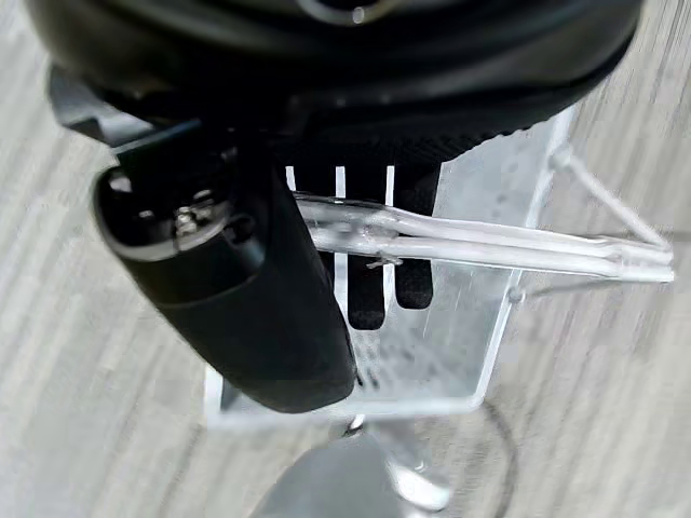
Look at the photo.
Find the real distance, not the image one, between point column 375, row 290 and point column 150, row 412. Answer in meters. Format: JSON
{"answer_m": 0.69}
how much farther is point column 150, row 412 compared to point column 565, row 86
Answer in meters. Format: JSON
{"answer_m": 0.57}
I need to know which is nearer the camera, point column 375, row 290 or point column 67, row 230. Format: JSON
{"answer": "point column 375, row 290"}
Is distance camera to point column 244, row 40 smaller than 0.06 meters? Format: JSON
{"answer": true}
distance camera point column 51, row 492
Answer in meters. Format: JSON
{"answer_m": 0.62}
Tell me the distance from the viewpoint to point column 51, row 225. Answer in meters. Format: JSON
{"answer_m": 0.63}
How far from point column 565, row 86 is point column 51, row 492? Answer in meters. Format: JSON
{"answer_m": 0.95}
